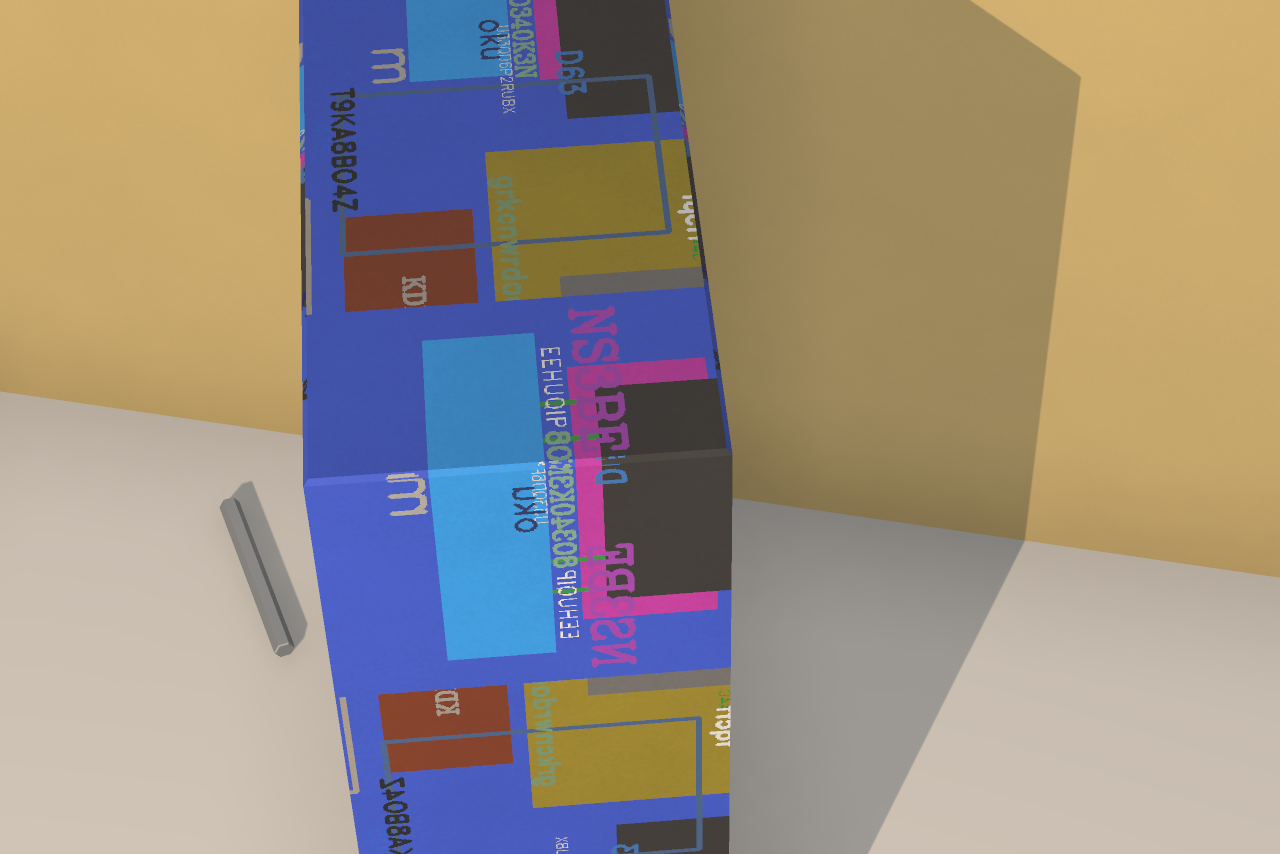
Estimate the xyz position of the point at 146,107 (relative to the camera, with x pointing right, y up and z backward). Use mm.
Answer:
(-107, 69, -644)

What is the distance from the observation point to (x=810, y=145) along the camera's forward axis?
0.612 meters

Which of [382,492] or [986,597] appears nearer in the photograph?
[382,492]

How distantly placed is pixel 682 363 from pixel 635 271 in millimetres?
21

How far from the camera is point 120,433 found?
716 mm

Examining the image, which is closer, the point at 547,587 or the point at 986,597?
the point at 547,587

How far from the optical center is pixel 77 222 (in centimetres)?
67.6

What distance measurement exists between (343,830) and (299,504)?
94mm

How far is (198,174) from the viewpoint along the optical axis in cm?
65.6

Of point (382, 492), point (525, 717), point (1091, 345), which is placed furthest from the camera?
point (1091, 345)

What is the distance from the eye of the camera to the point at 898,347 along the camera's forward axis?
0.650 m

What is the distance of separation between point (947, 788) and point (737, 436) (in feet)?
0.317

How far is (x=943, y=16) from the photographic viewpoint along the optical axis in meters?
0.581

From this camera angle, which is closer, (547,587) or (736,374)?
(547,587)

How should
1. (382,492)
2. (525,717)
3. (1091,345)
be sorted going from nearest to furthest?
1. (382,492)
2. (525,717)
3. (1091,345)

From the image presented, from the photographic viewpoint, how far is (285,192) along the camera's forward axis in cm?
65.5

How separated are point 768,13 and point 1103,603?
0.556ft

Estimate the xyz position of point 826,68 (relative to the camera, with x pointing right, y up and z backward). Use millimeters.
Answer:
(37, 72, -596)

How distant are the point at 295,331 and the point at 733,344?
104 mm

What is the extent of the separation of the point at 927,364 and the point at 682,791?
0.179 m

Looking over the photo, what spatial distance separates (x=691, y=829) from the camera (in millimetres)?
508

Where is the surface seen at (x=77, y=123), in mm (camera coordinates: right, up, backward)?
(-123, 67, -652)

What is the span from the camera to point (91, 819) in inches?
25.20
